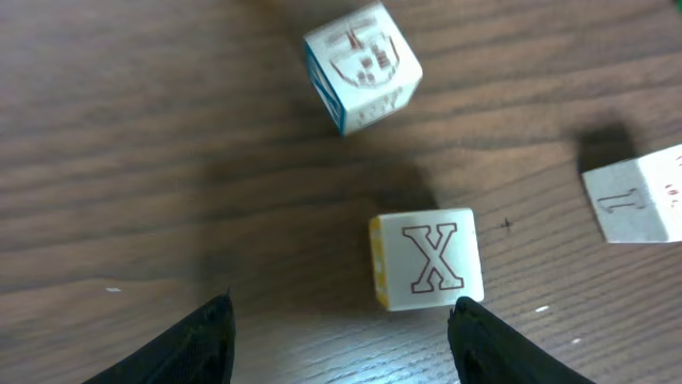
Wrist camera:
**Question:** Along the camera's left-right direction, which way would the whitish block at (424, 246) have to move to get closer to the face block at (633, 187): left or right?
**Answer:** Right

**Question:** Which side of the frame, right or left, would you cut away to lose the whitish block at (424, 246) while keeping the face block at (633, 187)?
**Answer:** Left

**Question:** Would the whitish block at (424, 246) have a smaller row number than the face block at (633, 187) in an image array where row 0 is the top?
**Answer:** No

